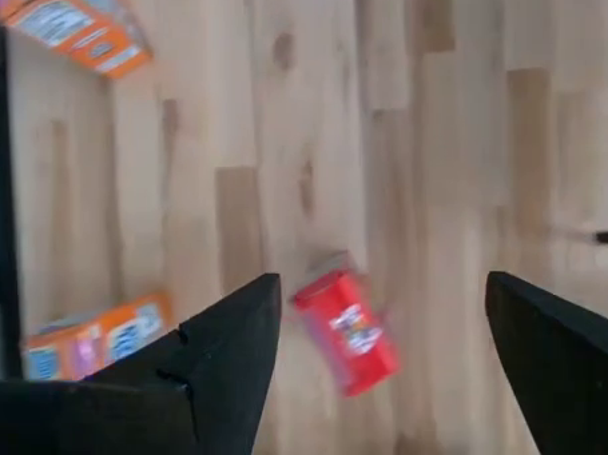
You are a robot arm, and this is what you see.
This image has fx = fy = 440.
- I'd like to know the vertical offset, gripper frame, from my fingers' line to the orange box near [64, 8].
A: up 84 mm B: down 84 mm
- A
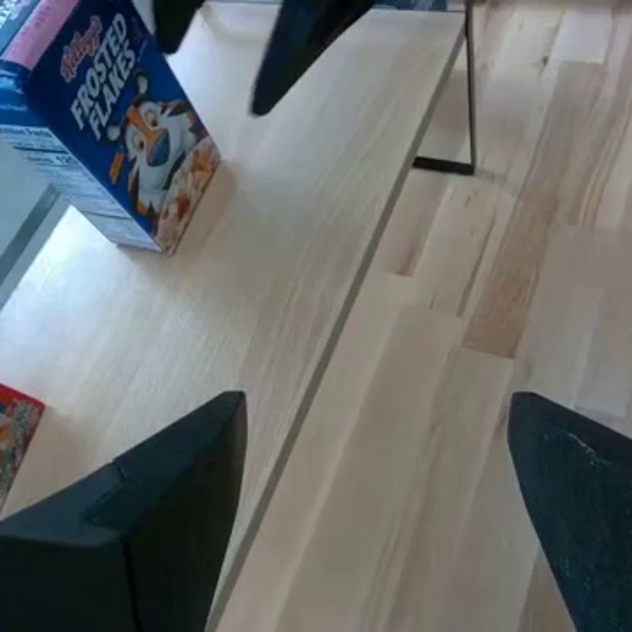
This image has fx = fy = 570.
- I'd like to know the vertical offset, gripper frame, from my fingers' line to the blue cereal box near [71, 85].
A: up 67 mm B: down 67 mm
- A
